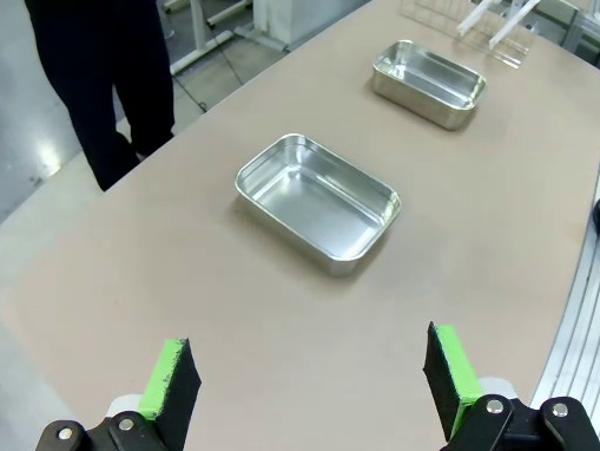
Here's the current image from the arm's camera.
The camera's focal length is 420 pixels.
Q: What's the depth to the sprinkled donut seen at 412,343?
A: I don't see a sprinkled donut.
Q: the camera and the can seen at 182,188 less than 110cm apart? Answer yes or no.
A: The camera can't see the can from here.
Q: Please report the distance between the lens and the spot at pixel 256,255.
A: I'd say 51.7cm.
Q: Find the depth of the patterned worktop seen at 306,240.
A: No patterned worktop in view, so I can't say.
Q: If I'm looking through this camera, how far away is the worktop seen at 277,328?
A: It's about 46.6cm away.
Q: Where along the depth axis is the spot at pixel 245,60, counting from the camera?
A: I'd say 232.5cm.
